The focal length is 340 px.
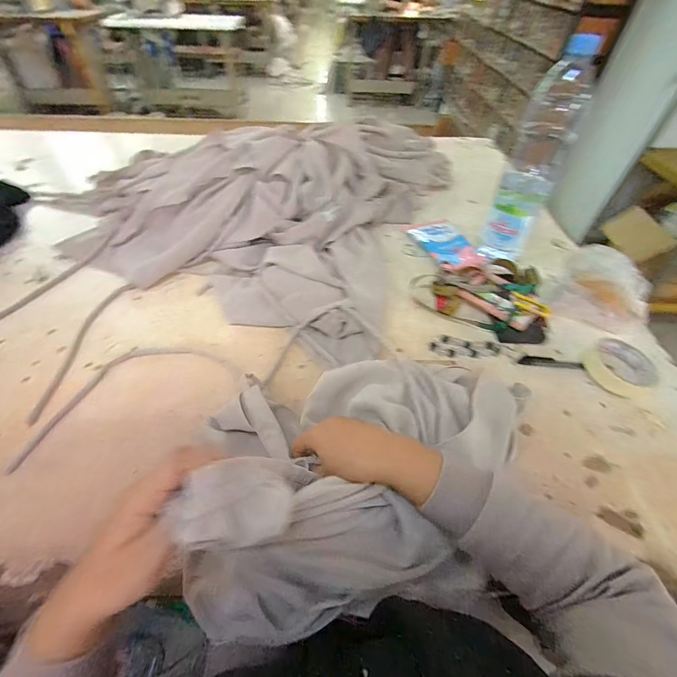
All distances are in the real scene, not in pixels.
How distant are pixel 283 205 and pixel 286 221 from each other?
0.04 meters

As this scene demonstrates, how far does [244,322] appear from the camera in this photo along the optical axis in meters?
0.55

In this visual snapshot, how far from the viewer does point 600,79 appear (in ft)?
5.42

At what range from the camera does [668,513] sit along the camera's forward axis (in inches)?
15.02

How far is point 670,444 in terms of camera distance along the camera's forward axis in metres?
0.43

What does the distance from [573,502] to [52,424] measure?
63.6cm

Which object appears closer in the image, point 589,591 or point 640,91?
point 589,591

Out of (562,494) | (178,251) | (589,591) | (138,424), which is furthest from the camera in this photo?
(178,251)

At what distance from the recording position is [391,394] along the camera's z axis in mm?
405

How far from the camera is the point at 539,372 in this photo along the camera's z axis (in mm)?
500

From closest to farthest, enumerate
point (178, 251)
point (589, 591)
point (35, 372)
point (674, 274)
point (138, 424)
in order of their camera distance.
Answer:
point (589, 591), point (138, 424), point (35, 372), point (178, 251), point (674, 274)

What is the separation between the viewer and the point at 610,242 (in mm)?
1536

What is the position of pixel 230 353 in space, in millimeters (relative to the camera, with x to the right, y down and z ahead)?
(-163, 23, 513)

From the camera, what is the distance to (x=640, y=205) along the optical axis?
147.3 centimetres

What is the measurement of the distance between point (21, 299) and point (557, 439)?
864 mm

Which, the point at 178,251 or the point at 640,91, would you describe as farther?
the point at 640,91

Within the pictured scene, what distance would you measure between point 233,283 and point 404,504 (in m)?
0.44

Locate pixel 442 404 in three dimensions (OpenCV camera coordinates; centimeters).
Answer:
(12.6, 8.1, 41.2)

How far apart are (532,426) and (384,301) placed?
286mm

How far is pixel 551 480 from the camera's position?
400 mm

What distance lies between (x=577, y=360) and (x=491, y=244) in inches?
10.44

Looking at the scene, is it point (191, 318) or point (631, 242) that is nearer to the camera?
point (191, 318)

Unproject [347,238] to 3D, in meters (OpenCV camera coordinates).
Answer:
(0.017, -0.191, 0.654)
